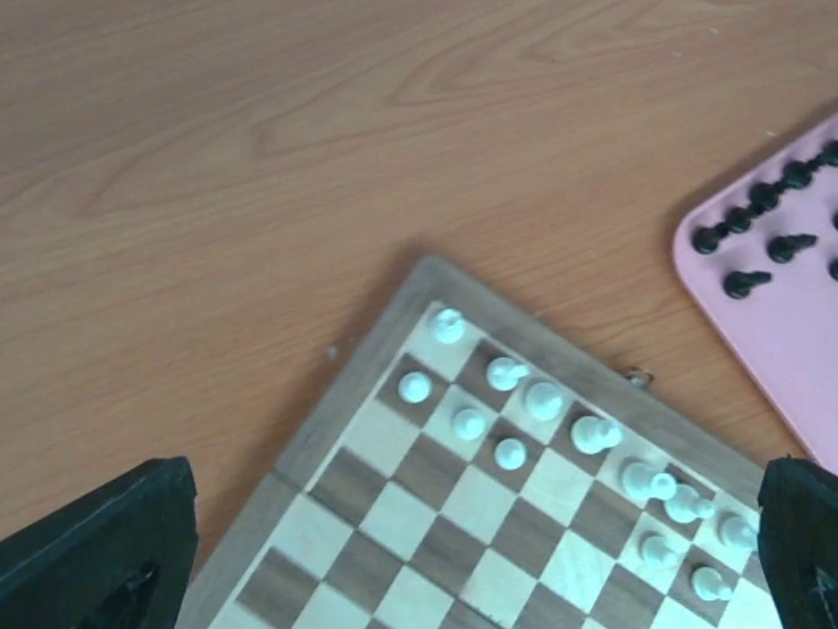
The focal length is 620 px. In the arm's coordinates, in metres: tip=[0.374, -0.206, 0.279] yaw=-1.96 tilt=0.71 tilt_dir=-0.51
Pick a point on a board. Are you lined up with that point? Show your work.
Board: at (386, 536)
Spot straight below the gripper: (430, 460)
Error right in the image ≈ -0.022 m
Error up in the image ≈ -0.037 m
Image right, in the arm's axes = (cos(yaw), sin(yaw)) = (cos(-1.96), sin(-1.96)) = (-0.379, -0.925)
Image up, in the arm's axes = (-sin(yaw), cos(yaw)) = (0.925, -0.379)
Move = error right × image right + error up × image up = -0.022 × (-0.379, -0.925) + (-0.037) × (0.925, -0.379) = (-0.026, 0.034) m
New position = tip + move = (0.374, -0.206) + (-0.026, 0.034) = (0.348, -0.172) m
Distance to move = √((-0.026)² + 0.034²) = 0.043 m
Lined up (within 0.02 m)? 0.043 ≥ 0.02, so no
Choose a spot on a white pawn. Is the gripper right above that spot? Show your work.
White pawn: at (686, 507)
Spot straight below the gripper: (430, 460)
Error right in the image ≈ 0.131 m
Error up in the image ≈ -0.023 m
Image right, in the arm's axes = (cos(yaw), sin(yaw)) = (cos(-1.96), sin(-1.96)) = (-0.379, -0.925)
Image up, in the arm's axes = (-sin(yaw), cos(yaw)) = (0.925, -0.379)
Move = error right × image right + error up × image up = 0.131 × (-0.379, -0.925) + (-0.023) × (0.925, -0.379) = (-0.071, -0.112) m
New position = tip + move = (0.374, -0.206) + (-0.071, -0.112) = (0.303, -0.318) m
Distance to move = √((-0.071)² + (-0.112)²) = 0.133 m
Lined up (within 0.02 m)? 0.133 ≥ 0.02, so no
